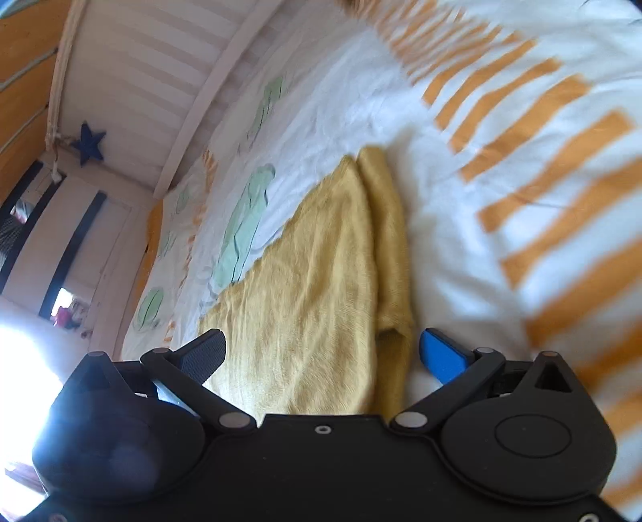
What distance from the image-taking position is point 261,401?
0.234m

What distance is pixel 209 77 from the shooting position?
0.959 metres

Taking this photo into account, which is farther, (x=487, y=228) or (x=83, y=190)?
(x=83, y=190)

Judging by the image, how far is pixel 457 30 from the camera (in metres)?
0.199

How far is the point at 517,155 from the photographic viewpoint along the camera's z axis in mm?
122

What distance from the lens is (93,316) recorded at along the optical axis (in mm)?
992

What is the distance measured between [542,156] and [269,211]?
35.7 cm

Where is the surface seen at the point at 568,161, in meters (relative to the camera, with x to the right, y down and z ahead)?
(0.109, -0.045, 0.095)

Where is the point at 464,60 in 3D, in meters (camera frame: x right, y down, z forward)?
(0.104, -0.150, 0.166)

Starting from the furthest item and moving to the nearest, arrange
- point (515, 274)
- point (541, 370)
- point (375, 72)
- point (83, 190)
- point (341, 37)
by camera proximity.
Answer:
point (83, 190)
point (341, 37)
point (375, 72)
point (515, 274)
point (541, 370)

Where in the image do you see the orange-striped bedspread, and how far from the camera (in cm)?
(541,169), 10.8 cm

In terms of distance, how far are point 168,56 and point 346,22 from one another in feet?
2.701

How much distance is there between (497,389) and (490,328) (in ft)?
0.130

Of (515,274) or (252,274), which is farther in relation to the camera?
(252,274)

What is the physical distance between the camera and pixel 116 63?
0.837 meters

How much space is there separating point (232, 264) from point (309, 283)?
0.974 feet

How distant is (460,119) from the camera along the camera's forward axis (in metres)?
0.162

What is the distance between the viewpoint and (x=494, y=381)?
0.245ft
